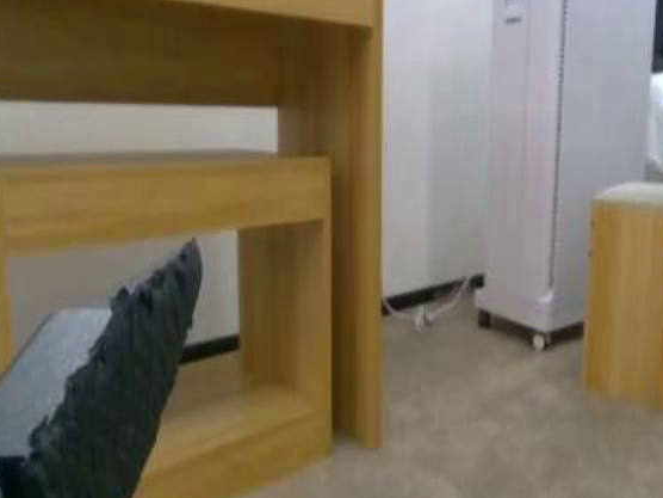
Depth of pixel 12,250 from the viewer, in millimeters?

868

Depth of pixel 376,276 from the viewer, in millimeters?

1225

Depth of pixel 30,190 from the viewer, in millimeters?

877

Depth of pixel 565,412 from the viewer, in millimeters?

1397

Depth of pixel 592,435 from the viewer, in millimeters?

1292

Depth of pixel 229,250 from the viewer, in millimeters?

1790

